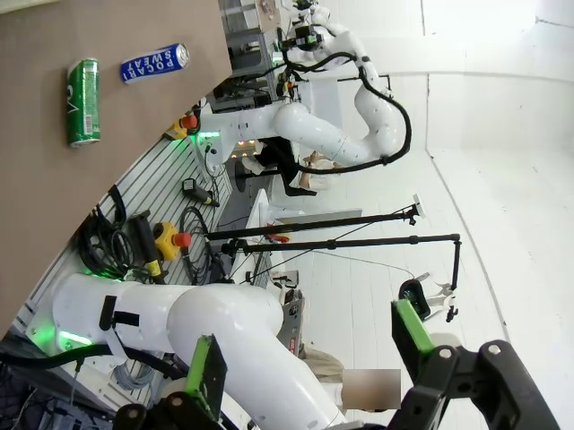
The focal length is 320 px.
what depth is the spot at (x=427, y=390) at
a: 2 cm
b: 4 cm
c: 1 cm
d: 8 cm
d

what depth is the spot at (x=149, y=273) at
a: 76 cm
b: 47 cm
a

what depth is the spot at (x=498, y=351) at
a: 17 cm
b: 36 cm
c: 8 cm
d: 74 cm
c

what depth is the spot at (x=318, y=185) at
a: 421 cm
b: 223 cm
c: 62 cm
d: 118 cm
a

